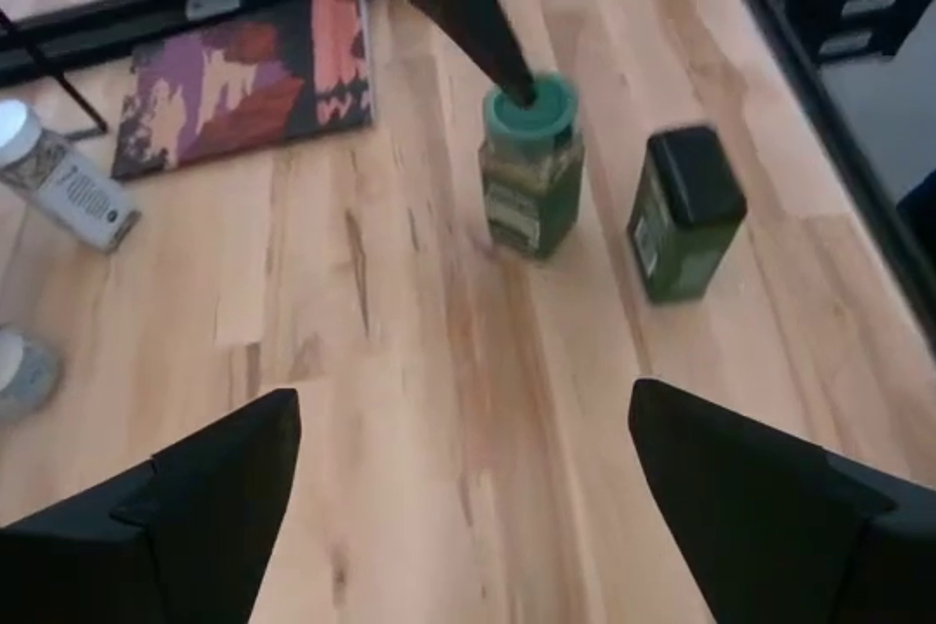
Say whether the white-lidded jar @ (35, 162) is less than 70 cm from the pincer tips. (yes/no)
Yes

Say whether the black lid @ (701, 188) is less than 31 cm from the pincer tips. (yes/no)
Yes

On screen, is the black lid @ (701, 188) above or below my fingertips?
Above

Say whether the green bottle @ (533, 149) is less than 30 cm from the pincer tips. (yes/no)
Yes

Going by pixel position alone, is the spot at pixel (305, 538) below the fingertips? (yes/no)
Yes

